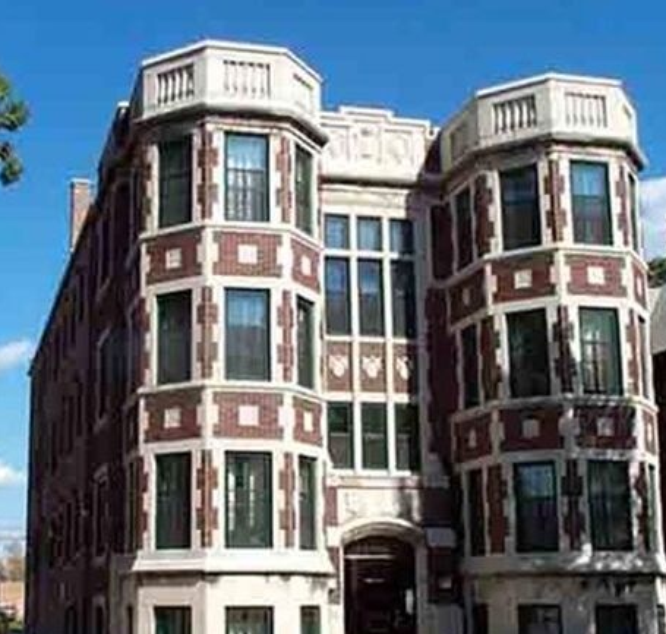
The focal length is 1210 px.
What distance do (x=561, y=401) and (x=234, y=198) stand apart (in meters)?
7.56

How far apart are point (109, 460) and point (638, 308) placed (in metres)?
11.7

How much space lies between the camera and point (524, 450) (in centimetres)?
2436

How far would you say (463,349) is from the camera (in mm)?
26585

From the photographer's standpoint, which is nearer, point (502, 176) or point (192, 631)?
point (192, 631)

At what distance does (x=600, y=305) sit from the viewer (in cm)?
2466

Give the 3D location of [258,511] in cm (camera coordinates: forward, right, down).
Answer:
(2206, -136, 356)

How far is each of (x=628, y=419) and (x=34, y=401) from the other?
31133mm

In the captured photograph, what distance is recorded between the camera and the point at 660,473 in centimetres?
2996

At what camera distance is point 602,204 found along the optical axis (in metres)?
25.2

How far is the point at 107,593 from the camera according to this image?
995 inches

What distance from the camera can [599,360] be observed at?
968 inches

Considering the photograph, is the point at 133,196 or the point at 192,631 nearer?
the point at 192,631

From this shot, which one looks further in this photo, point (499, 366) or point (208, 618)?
point (499, 366)

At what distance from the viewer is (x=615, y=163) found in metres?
25.4

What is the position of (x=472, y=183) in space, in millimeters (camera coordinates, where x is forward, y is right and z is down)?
(26317, 2996, -2871)

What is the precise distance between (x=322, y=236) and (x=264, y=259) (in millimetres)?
3642

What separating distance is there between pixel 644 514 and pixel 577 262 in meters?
5.19

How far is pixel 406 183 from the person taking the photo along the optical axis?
27636 mm

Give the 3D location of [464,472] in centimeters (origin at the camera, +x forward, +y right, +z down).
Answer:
(2583, 280, 330)

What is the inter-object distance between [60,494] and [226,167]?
662 inches
